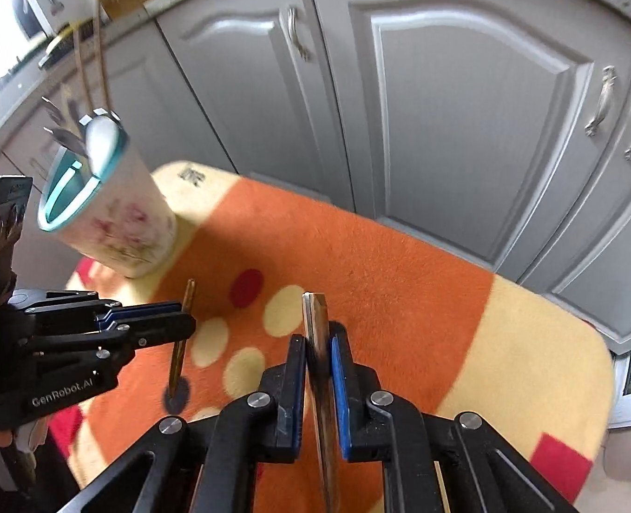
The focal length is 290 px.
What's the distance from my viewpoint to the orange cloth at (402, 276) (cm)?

20.5

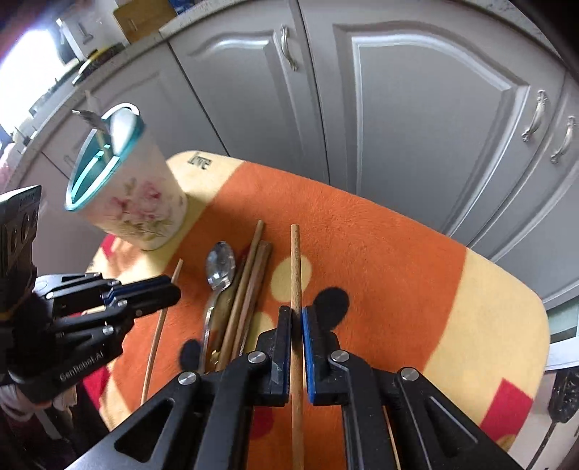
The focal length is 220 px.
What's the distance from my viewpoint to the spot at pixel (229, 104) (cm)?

53.8

